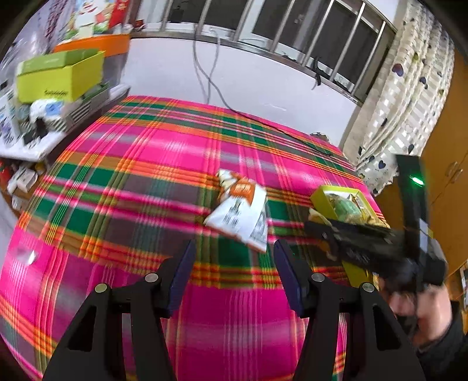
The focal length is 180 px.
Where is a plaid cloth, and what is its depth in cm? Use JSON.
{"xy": [134, 188], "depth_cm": 21.5}
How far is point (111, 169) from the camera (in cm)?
22.4
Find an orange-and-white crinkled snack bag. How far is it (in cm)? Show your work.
Position in the image: (239, 217)
Endpoints: (230, 236), (254, 182)
Size in pixels = sqrt((254 - 230)**2 + (236 - 182)**2) = 59 px
Physical size ~ 6.7 cm
Depth = focal length * physical size / size in pixels = 180 * 6.7 / 59 = 20.4 cm
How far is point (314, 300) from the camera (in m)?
0.064
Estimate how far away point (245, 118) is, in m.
0.487
